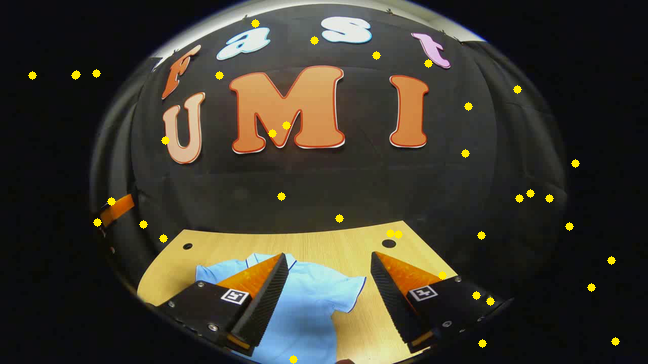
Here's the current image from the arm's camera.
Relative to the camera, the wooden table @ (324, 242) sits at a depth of 55.5cm.
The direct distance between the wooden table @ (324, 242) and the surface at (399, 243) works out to 27.2cm.
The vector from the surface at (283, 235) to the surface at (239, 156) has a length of 37.6cm.
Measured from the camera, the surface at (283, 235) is 60.7cm away.
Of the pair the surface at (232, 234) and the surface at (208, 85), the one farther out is the surface at (232, 234).
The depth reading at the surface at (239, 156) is 46.2cm.
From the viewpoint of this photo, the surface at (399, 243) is 49.2cm away.
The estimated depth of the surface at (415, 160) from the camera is 51.7cm.
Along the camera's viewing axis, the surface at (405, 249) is 45.5cm out.
